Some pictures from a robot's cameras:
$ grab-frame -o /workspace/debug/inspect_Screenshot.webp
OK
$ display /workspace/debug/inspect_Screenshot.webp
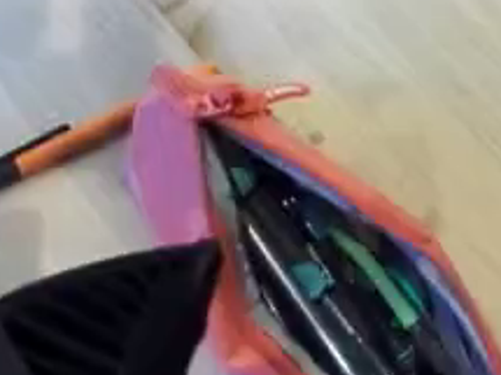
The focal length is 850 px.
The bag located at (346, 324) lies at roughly 40.4 centimeters from the camera.
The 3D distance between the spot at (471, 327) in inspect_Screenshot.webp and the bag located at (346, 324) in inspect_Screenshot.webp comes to 7.4 centimeters.
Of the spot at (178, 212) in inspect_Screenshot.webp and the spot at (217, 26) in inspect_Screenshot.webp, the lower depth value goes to the spot at (178, 212) in inspect_Screenshot.webp.
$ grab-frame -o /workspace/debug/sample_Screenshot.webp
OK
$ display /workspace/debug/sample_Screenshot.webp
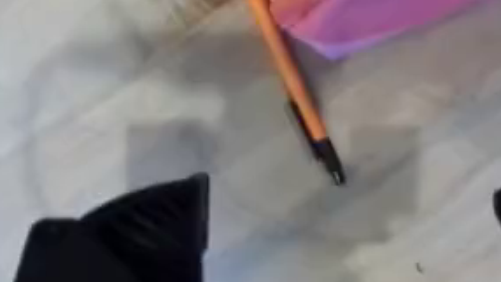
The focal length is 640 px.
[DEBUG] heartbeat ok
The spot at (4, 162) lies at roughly 41.0 centimeters from the camera.
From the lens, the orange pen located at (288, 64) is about 41.8 centimeters away.
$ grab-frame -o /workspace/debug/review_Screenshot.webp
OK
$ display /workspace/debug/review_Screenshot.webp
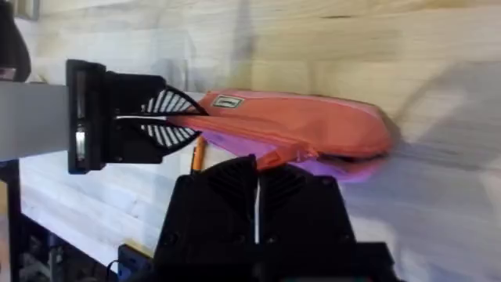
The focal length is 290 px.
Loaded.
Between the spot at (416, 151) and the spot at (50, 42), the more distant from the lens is the spot at (50, 42).
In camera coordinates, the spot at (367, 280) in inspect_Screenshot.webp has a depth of 41.5 centimeters.
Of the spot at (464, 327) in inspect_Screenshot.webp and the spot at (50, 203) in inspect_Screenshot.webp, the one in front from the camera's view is the spot at (464, 327) in inspect_Screenshot.webp.
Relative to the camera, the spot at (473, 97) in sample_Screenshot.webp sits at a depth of 43.9 centimeters.
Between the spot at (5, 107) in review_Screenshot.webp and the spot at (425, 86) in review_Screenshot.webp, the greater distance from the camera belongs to the spot at (425, 86) in review_Screenshot.webp.
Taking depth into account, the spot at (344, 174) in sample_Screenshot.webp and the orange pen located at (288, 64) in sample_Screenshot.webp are 8.3 centimeters apart.
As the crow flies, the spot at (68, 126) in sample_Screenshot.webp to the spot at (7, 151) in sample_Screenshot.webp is 4.3 centimeters.
